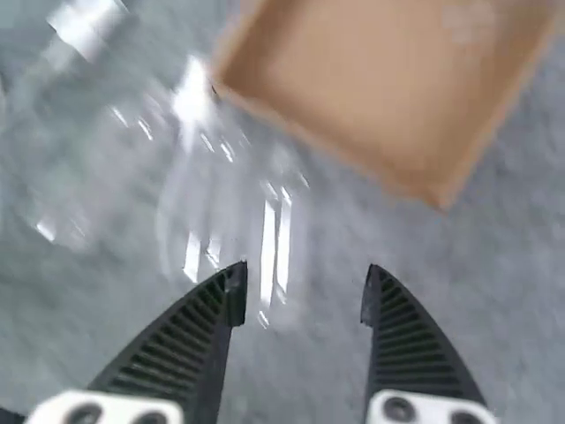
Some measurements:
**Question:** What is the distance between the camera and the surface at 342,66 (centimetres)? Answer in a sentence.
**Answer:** The picture puts the surface at 342,66 at a depth of 28.5 cm.

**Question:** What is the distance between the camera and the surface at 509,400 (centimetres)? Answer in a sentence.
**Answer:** The picture puts the surface at 509,400 at a depth of 30.1 cm.

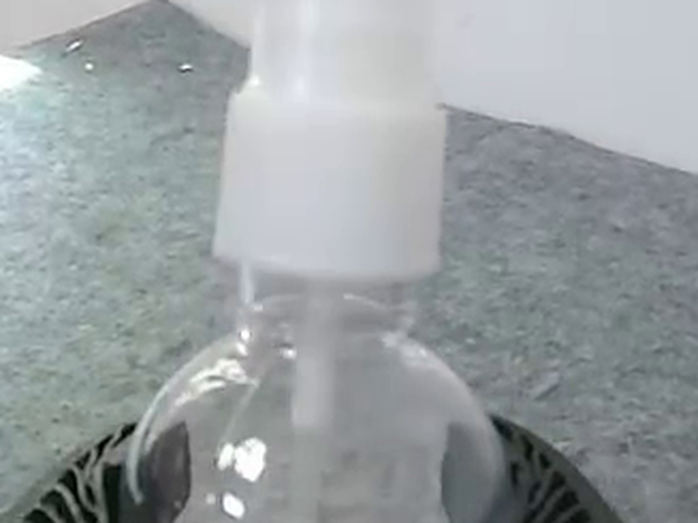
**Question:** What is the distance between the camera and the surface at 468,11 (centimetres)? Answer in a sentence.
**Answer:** The picture puts the surface at 468,11 at a depth of 51.5 cm.

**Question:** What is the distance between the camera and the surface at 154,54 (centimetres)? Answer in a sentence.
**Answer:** The picture puts the surface at 154,54 at a depth of 60.8 cm.

